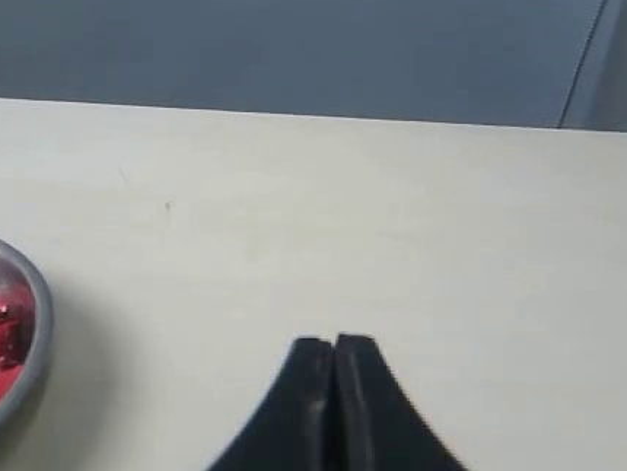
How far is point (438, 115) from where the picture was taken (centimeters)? The depth is 102.4 centimeters.
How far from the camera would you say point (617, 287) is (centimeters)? About 48.9 centimeters.
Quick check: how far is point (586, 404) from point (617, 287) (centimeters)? Just about 12.1 centimeters.
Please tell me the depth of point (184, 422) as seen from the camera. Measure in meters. I'd say 0.372 meters.
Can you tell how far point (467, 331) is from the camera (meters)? That's 0.441 meters.
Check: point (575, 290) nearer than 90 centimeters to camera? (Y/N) Y
